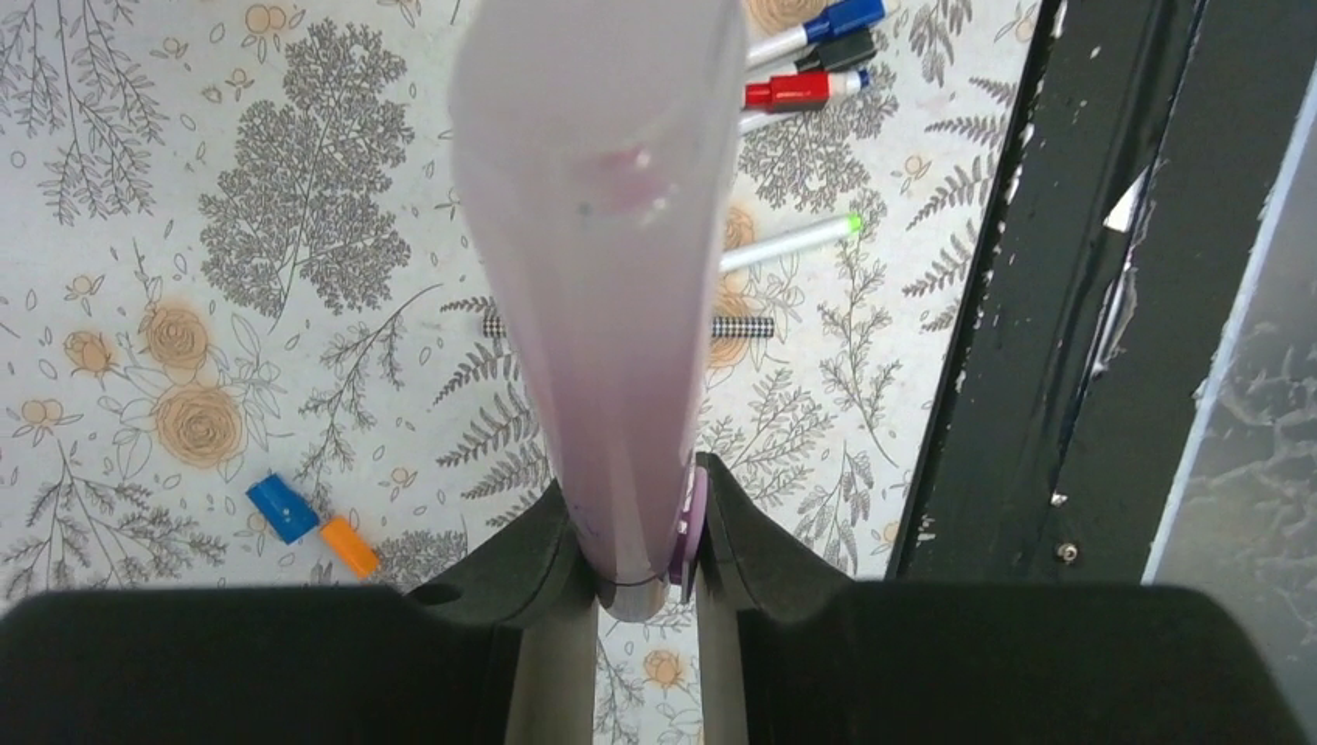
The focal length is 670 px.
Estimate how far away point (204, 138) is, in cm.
28.1
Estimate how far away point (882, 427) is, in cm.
31.9
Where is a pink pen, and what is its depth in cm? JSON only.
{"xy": [611, 101], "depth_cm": 4.3}
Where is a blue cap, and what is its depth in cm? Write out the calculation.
Position in the image: (289, 516)
Edge pixels: (261, 479), (303, 533)
Span in pixels = √((303 − 261)² + (533 − 479)²) = 68 px
Real span ≈ 3.1 cm
Distance = focal length × real span / span in pixels = 670 × 3.1 / 68 = 30.5 cm
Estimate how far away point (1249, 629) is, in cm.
34.5
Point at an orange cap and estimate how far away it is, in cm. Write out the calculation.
Position in the image: (340, 536)
Edge pixels: (328, 522), (371, 570)
Span in pixels = √((371 − 328)² + (570 − 522)²) = 64 px
Real span ≈ 3.0 cm
Distance = focal length × real span / span in pixels = 670 × 3.0 / 64 = 31.4 cm
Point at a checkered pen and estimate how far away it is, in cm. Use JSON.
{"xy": [733, 326], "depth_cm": 29.7}
